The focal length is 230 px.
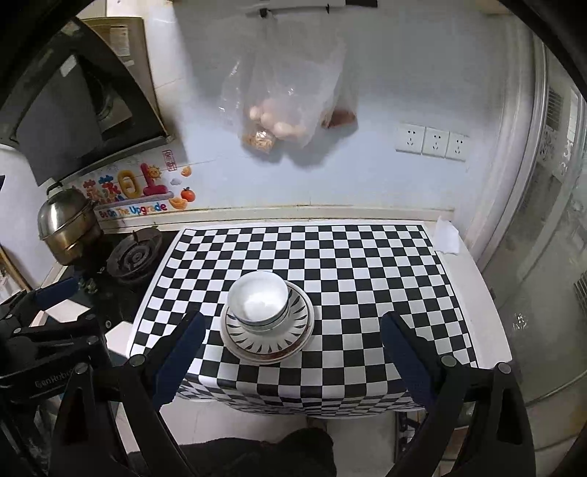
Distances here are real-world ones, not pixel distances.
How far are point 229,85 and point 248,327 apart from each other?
536mm

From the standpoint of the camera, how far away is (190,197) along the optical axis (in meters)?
0.780

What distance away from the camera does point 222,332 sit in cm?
43.8

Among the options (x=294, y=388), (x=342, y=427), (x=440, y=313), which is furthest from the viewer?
(x=342, y=427)

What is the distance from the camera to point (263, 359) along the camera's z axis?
396mm

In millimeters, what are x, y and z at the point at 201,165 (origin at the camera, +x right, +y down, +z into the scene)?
(-302, -280, 688)

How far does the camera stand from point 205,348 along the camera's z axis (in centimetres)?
45.3

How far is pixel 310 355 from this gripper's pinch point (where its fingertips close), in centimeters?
35.5

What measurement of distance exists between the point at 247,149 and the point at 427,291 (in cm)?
65.6

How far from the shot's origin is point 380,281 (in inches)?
21.73

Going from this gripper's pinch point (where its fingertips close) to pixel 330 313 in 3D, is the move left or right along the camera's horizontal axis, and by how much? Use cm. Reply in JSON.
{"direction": "right", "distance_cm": 8.8}

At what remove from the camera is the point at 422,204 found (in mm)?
709

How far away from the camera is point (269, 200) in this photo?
0.772 m

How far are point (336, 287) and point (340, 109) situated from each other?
1.562ft

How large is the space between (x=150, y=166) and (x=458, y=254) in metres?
1.114

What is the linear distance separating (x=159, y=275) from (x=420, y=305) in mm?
742

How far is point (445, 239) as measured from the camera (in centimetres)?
61.6

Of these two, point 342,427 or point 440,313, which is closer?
point 440,313

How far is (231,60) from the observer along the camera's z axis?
44.1 cm

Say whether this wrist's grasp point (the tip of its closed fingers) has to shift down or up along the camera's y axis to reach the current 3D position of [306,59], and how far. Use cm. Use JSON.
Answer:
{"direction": "up", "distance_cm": 47.9}

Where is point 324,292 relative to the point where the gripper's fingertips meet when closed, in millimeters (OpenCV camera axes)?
(79, 73, 418)

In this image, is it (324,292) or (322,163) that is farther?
(322,163)

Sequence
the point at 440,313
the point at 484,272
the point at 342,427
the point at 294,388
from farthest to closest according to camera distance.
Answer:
the point at 342,427 > the point at 484,272 > the point at 440,313 > the point at 294,388

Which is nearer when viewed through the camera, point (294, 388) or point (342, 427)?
point (294, 388)

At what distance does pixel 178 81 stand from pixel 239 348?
2.416 feet

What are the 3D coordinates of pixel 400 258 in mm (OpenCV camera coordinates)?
(315, 29, 603)

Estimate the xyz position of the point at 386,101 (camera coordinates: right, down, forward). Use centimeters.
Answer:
(26.4, -40.7, 49.2)
